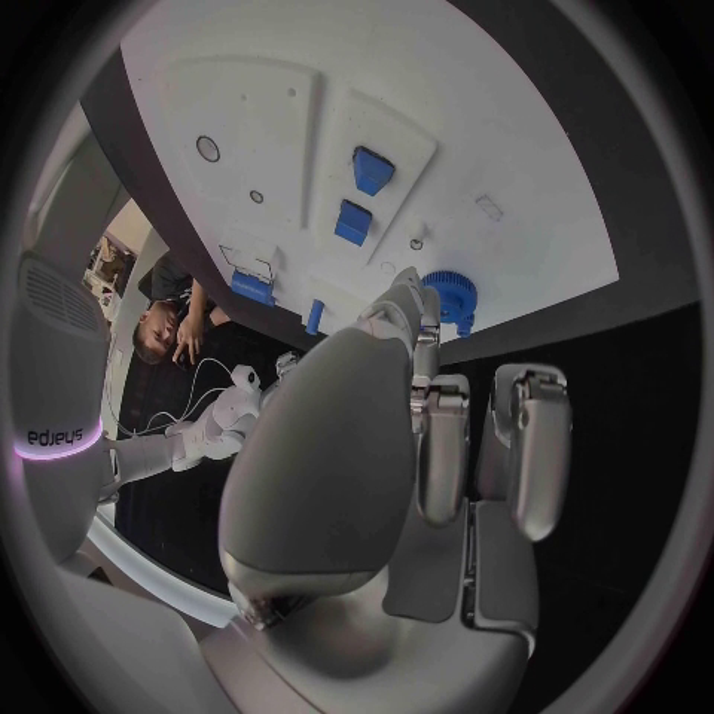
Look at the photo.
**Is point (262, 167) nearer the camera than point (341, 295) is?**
Yes

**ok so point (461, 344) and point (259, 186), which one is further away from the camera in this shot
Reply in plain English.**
Point (461, 344) lies farther out.

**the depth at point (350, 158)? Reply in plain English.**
It's about 0.093 m away.

